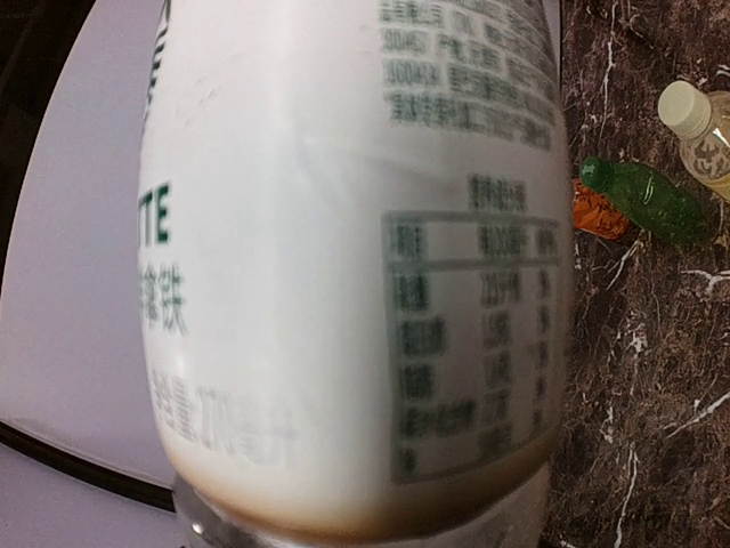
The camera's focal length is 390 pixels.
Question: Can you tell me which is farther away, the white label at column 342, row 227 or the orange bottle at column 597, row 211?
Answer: the orange bottle

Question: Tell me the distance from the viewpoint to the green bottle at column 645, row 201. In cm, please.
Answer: approximately 28.9 cm

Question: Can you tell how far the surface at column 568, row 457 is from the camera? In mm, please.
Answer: approximately 420 mm

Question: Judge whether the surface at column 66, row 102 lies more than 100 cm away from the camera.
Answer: no

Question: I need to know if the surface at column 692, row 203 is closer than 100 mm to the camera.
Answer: no

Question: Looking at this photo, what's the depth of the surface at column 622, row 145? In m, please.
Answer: approximately 0.442 m

